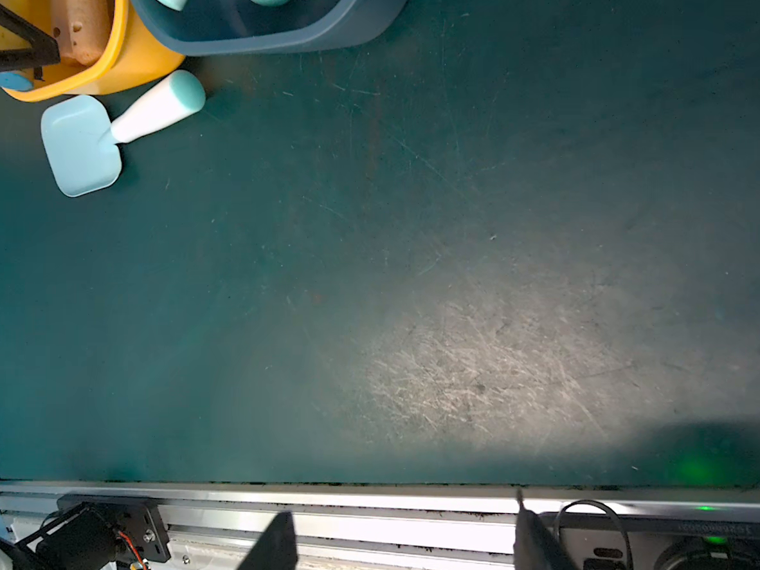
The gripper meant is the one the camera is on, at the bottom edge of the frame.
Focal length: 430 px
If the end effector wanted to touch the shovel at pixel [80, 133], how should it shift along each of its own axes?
Move 276 mm to the left, 41 mm up and 325 mm forward.
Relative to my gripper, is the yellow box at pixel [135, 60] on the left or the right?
Left.
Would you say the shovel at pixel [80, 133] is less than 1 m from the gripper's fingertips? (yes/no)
yes
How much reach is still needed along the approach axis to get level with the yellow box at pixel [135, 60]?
Roughly 244 mm ahead of the tips.
